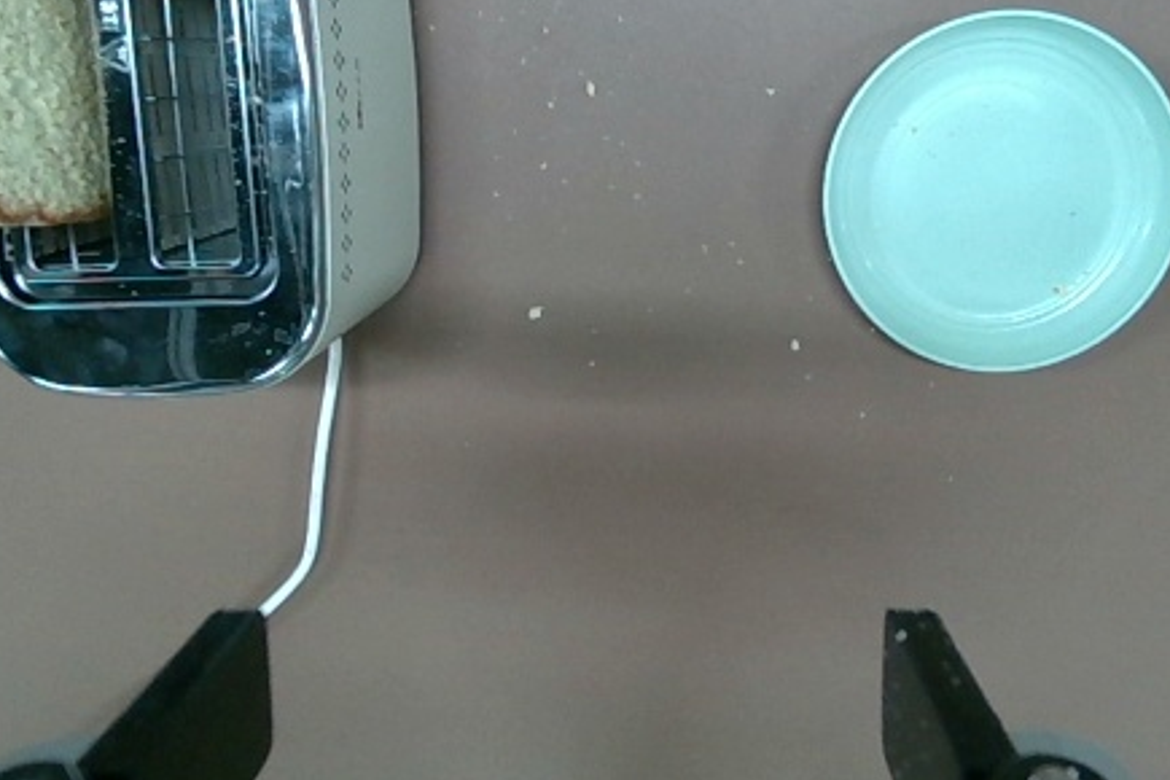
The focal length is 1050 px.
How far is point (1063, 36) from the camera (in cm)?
55.7
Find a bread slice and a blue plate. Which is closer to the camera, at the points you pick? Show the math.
Bread slice: pixel (6, 90), depth ≈ 38.4 cm
Blue plate: pixel (1004, 184), depth ≈ 57.9 cm
Compare the depths: 38.4 < 57.9
Closer to the camera: bread slice
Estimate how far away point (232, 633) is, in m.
0.142
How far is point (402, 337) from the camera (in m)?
0.608
